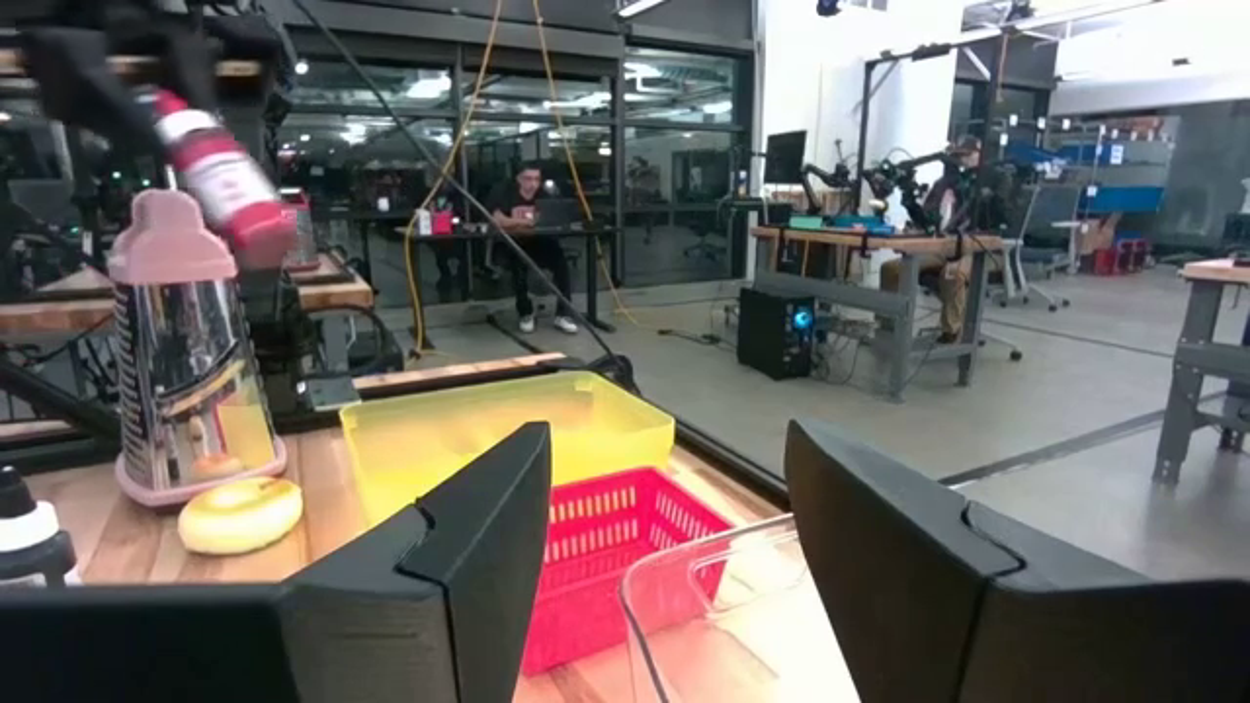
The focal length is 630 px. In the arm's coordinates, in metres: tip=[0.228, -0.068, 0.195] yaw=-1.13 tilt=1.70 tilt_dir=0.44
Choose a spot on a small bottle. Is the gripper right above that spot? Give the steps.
Small bottle: pixel (36, 547)
Going straight down, the gripper lands: below the image
Gap right in the image ≈ -0.318 m
Gap up in the image ≈ 0.190 m
Image right, in the arm's axes = (cos(yaw), sin(yaw)) = (cos(-1.13), sin(-1.13)) = (0.427, -0.904)
Image up, in the arm's axes = (-sin(yaw), cos(yaw)) = (0.904, 0.427)
Move = gap right * image right + gap up * image up = -0.318 * (0.427, -0.904) + 0.190 * (0.904, 0.427) = (0.036, 0.369) m
New position = tip + move = (0.228, -0.068) + (0.036, 0.369) = (0.264, 0.301) m
Length of the move = sqrt(0.036^2 + 0.369^2) = 0.371 m
Lined up (within 0.02 m)? 0.371 >= 0.02, so no
